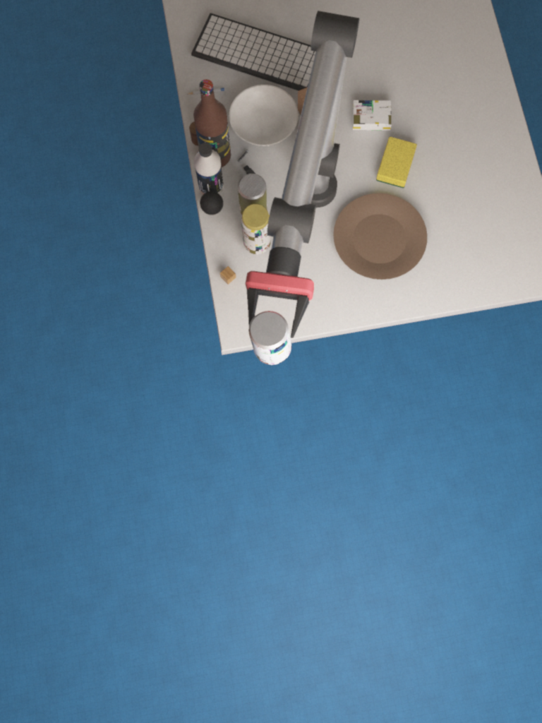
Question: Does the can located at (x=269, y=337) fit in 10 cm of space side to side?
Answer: yes

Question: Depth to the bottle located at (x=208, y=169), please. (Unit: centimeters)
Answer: 209 cm or so.

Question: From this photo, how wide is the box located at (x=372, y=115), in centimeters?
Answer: My estimate is 9 cm.

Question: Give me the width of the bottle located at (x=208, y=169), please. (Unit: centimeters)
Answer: The bottle located at (x=208, y=169): about 6 cm.

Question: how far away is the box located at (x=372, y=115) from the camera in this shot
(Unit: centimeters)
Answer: That's 225 cm.

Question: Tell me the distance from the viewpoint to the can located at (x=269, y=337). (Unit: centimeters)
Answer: The camera is 166 cm from the can located at (x=269, y=337).

